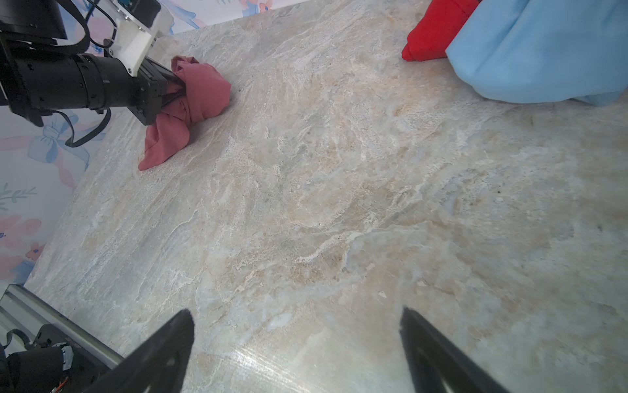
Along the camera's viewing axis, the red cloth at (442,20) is 281 mm out.
